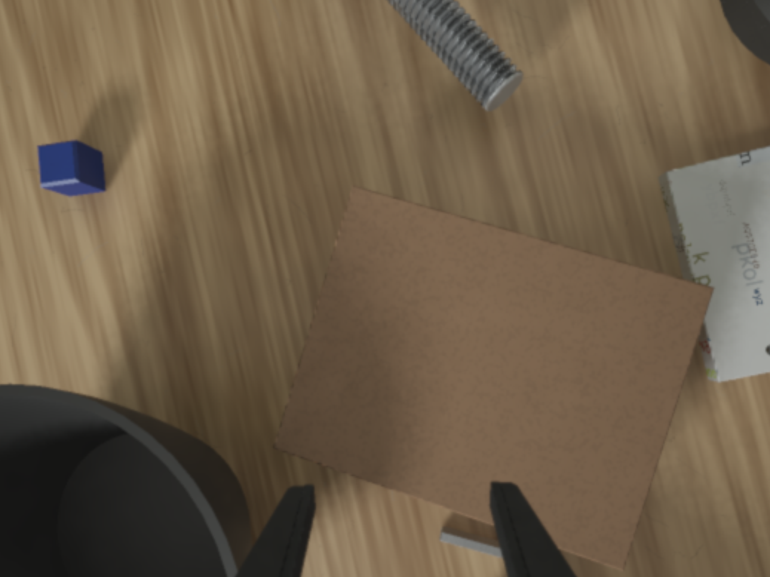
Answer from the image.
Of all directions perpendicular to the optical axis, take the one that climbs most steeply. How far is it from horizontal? 8°
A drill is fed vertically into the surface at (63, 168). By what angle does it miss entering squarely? 0°
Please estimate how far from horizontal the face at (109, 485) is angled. 0°
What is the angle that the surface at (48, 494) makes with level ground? 65°
